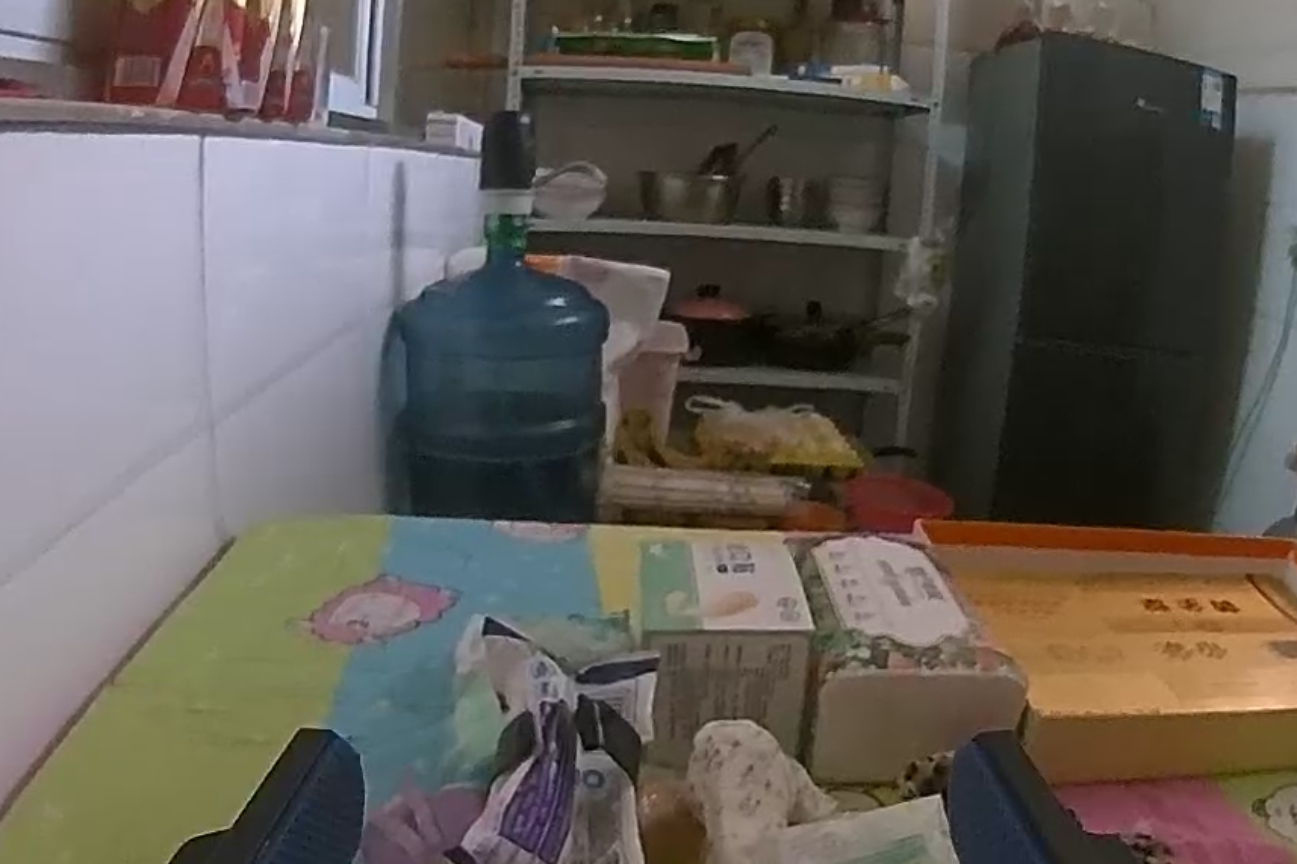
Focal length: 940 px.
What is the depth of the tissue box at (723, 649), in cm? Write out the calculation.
Real size ~ 5.9 cm
Endpoints: (653, 652), (808, 647)
Size in pixels = sqrt((808 - 653)**2 + (652 - 647)**2) = 155 px
Distance = focal length * real size / size in pixels = 940 * 5.9 / 155 = 35.8 cm
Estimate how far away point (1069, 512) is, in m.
2.196
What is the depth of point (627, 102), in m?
2.281
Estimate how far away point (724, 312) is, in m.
2.291
